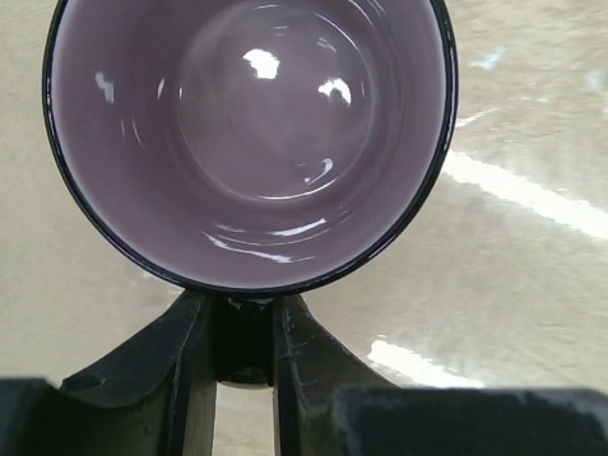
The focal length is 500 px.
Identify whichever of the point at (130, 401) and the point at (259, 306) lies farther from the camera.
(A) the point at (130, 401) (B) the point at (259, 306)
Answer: B
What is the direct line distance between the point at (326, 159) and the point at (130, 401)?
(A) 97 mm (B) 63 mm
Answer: A
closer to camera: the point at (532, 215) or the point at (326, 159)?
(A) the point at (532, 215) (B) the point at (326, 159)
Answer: B
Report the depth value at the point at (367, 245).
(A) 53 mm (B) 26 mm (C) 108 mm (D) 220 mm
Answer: C
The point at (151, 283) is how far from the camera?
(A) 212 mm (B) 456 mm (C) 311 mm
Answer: A
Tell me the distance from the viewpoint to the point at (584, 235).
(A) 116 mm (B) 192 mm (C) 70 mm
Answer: B
